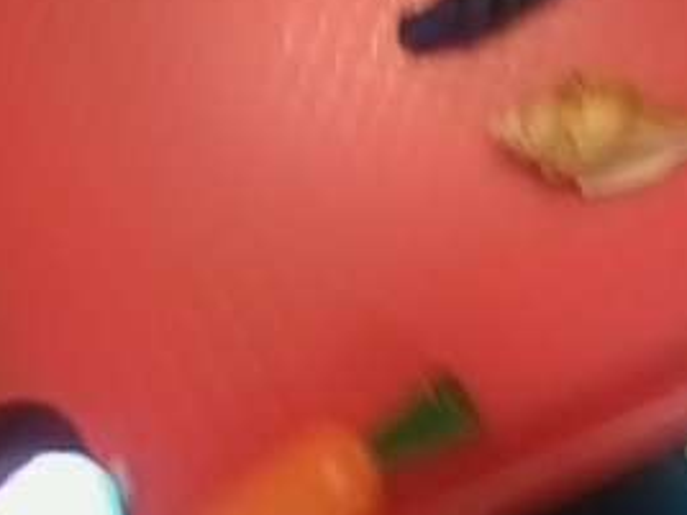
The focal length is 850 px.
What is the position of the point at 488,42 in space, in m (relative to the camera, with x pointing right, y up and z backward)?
(0.042, 0.063, -0.244)

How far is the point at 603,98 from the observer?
226 mm

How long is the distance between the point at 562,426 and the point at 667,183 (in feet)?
0.26

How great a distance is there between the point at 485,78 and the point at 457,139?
2.0 centimetres

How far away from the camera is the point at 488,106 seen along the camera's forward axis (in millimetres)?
246

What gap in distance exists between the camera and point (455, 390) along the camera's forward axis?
9.75 inches

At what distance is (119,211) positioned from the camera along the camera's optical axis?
0.26 m

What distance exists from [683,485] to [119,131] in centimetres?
19.6

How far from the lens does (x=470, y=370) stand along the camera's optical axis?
25.4 centimetres

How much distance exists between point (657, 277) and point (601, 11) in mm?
81

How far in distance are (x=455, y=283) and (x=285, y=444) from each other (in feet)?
0.23

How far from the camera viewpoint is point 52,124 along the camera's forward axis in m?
0.26

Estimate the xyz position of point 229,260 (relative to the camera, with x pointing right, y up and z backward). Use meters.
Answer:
(-0.034, -0.001, -0.259)

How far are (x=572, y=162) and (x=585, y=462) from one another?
85mm

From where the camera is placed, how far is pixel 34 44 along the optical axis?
0.855ft

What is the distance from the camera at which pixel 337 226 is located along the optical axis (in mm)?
255

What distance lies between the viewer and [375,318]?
10.07 inches

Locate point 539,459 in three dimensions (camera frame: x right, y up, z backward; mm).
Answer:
(56, -59, -246)
